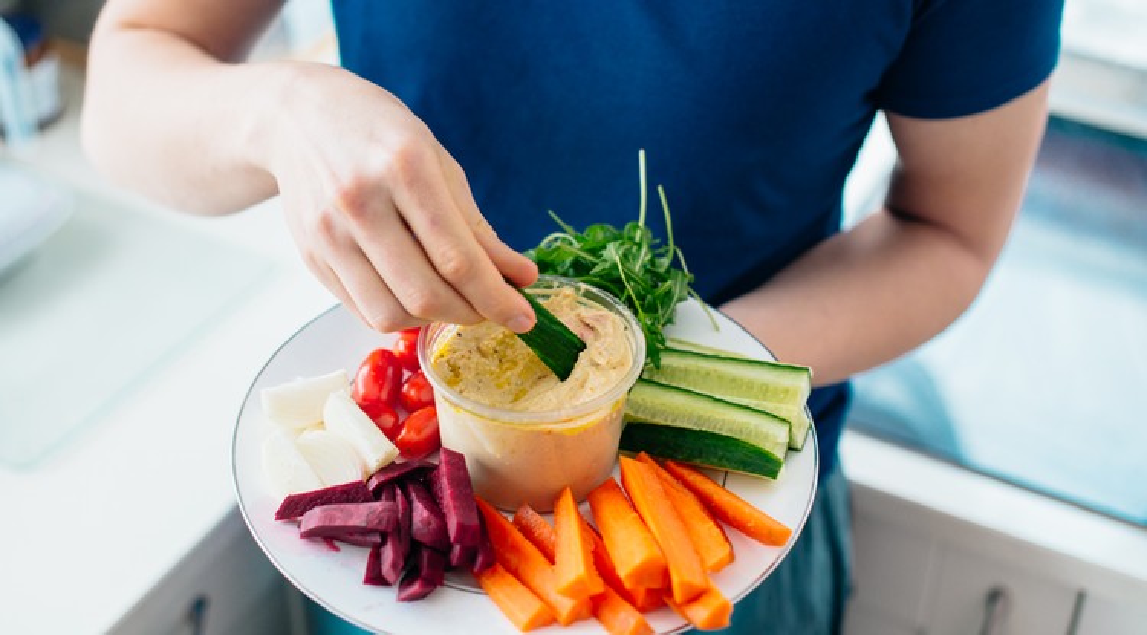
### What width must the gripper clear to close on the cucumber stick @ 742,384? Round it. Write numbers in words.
Two centimetres.

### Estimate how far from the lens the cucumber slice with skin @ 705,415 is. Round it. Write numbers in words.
Seventy-five centimetres.

